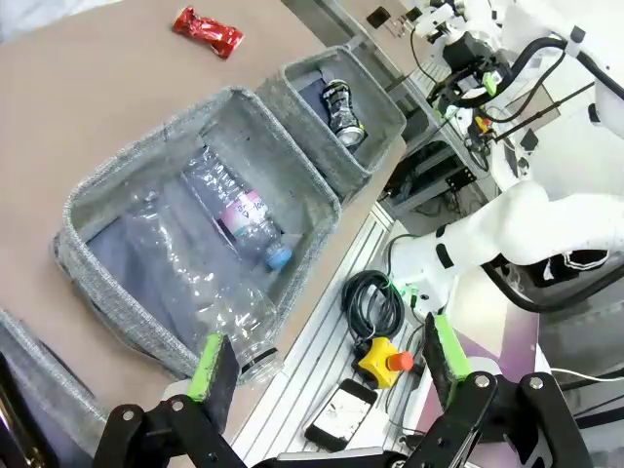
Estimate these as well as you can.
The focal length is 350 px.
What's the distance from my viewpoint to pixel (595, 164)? 211.3 cm
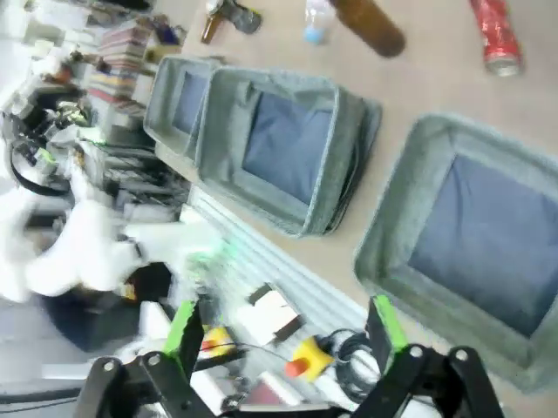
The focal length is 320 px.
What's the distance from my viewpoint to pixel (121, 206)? 241.8 cm
